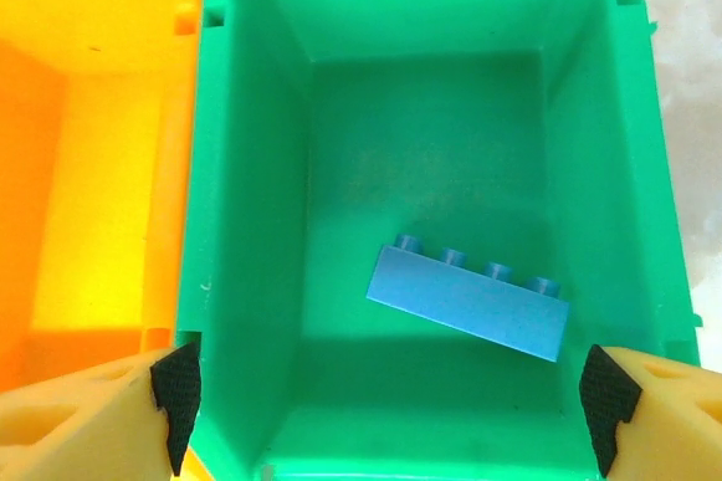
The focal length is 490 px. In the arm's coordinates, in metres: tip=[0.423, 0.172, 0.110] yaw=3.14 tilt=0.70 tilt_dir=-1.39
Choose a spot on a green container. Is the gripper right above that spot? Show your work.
Green container: at (428, 70)
Where the gripper would land: (425, 338)
Gap right in the picture ≈ 0.004 m
Gap up in the picture ≈ 0.110 m
Picture right, in the arm's axes = (cos(yaw), sin(yaw)) = (cos(3.14), sin(3.14)) = (-1.000, 0.002)
Picture up, in the arm's axes = (-sin(yaw), cos(yaw)) = (-0.002, -1.000)
Move = gap right × picture right + gap up × picture up = 0.004 × (-1.000, 0.002) + 0.110 × (-0.002, -1.000) = (-0.004, -0.110) m
New position = tip + move = (0.423, 0.172) + (-0.004, -0.110) = (0.419, 0.062) m
Length of the move = √((-0.004)² + (-0.110)²) = 0.110 m
Lined up (within 0.02 m)? 0.110 ≥ 0.02, so no
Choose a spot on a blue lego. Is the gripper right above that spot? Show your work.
Blue lego: at (518, 318)
Where the gripper would land: (425, 338)
Gap right in the picture ≈ 0.031 m
Gap up in the picture ≈ 0.008 m
Picture right, in the arm's axes = (cos(yaw), sin(yaw)) = (cos(3.14), sin(3.14)) = (-1.000, 0.002)
Picture up, in the arm's axes = (-sin(yaw), cos(yaw)) = (-0.002, -1.000)
Move = gap right × picture right + gap up × picture up = 0.031 × (-1.000, 0.002) + 0.008 × (-0.002, -1.000) = (-0.031, -0.008) m
New position = tip + move = (0.423, 0.172) + (-0.031, -0.008) = (0.392, 0.164) m
Length of the move = √((-0.031)² + (-0.008)²) = 0.032 m
Lined up (within 0.02 m)? 0.032 ≥ 0.02, so no
